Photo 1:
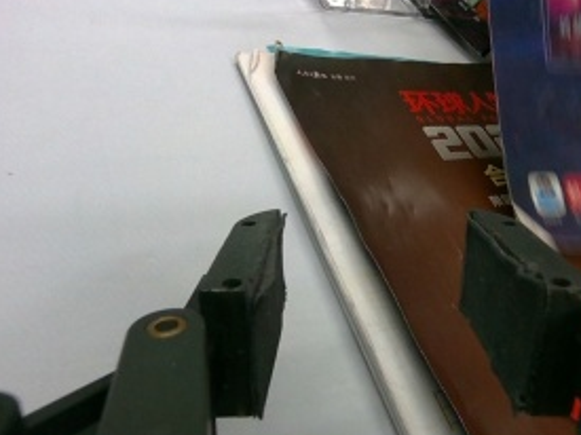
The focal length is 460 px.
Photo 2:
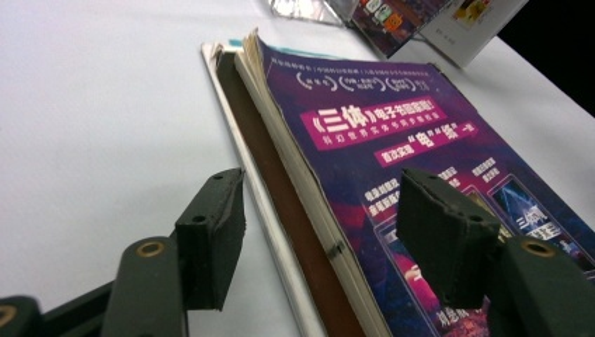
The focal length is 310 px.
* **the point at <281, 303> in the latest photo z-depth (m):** 0.11
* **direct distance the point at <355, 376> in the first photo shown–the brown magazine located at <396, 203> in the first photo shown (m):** 0.07
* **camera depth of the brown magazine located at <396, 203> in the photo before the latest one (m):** 0.18
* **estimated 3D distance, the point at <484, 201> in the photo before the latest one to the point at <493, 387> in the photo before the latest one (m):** 0.09
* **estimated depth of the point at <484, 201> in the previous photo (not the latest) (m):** 0.20
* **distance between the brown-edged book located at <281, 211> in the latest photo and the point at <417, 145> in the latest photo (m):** 0.10
